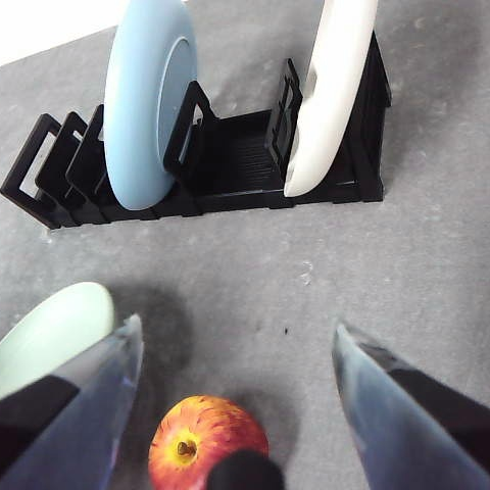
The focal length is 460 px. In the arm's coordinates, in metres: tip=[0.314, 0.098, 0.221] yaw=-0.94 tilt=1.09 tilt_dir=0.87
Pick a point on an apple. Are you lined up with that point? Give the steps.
Apple: at (206, 443)
Going straight down, the gripper lands at: (371, 479)
Offset right in the picture ≈ -0.082 m
Offset up in the picture ≈ 0.013 m
Picture right, in the arm's axes = (cos(yaw), sin(yaw)) = (cos(-0.94), sin(-0.94)) = (0.590, -0.808)
Picture up, in the arm's axes = (-sin(yaw), cos(yaw)) = (0.808, 0.590)
Move = offset right × picture right + offset up × picture up = -0.082 × (0.590, -0.808) + 0.013 × (0.808, 0.590) = (-0.038, 0.074) m
New position = tip + move = (0.314, 0.098) + (-0.038, 0.074) = (0.276, 0.172) m
Distance to move = √((-0.038)² + 0.074²) = 0.083 m
Lined up (within 0.02 m)? 0.083 ≥ 0.02, so no
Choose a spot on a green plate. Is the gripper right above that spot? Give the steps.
Green plate: at (36, 346)
Going straight down, the gripper lands at: (371, 479)
Offset right in the picture ≈ -0.281 m
Offset up in the picture ≈ 0.127 m
Picture right, in the arm's axes = (cos(yaw), sin(yaw)) = (cos(-0.94), sin(-0.94)) = (0.590, -0.808)
Picture up, in the arm's axes = (-sin(yaw), cos(yaw)) = (0.808, 0.590)
Move = offset right × picture right + offset up × picture up = -0.281 × (0.590, -0.808) + 0.127 × (0.808, 0.590) = (-0.063, 0.302) m
New position = tip + move = (0.314, 0.098) + (-0.063, 0.302) = (0.251, 0.400) m
Distance to move = √((-0.063)² + 0.302²) = 0.309 m
Lined up (within 0.02 m)? 0.309 ≥ 0.02, so no
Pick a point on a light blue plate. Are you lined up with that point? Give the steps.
Light blue plate: at (149, 101)
Going straight down, the gripper lands at: (371, 479)
Offset right in the picture ≈ -0.096 m
Offset up in the picture ≈ 0.236 m
Picture right, in the arm's axes = (cos(yaw), sin(yaw)) = (cos(-0.94), sin(-0.94)) = (0.590, -0.808)
Picture up, in the arm's axes = (-sin(yaw), cos(yaw)) = (0.808, 0.590)
Move = offset right × picture right + offset up × picture up = -0.096 × (0.590, -0.808) + 0.236 × (0.808, 0.590) = (0.134, 0.217) m
New position = tip + move = (0.314, 0.098) + (0.134, 0.217) = (0.448, 0.315) m
Distance to move = √(0.134² + 0.217²) = 0.255 m
Lined up (within 0.02 m)? 0.255 ≥ 0.02, so no
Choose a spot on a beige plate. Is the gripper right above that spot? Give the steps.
Beige plate: at (332, 91)
Going straight down, the gripper lands at: (371, 479)
Offset right in the picture ≈ 0.036 m, after correcting for the viewing angle (in raw pixels, the point is left of the landing spot)
Offset up in the picture ≈ 0.170 m
Picture right, in the arm's axes = (cos(yaw), sin(yaw)) = (cos(-0.94), sin(-0.94)) = (0.590, -0.808)
Picture up, in the arm's axes = (-sin(yaw), cos(yaw)) = (0.808, 0.590)
Move = offset right × picture right + offset up × picture up = 0.036 × (0.590, -0.808) + 0.170 × (0.808, 0.590) = (0.159, 0.071) m
New position = tip + move = (0.314, 0.098) + (0.159, 0.071) = (0.473, 0.169) m
Distance to move = √(0.159² + 0.071²) = 0.174 m
Lined up (within 0.02 m)? 0.174 ≥ 0.02, so no
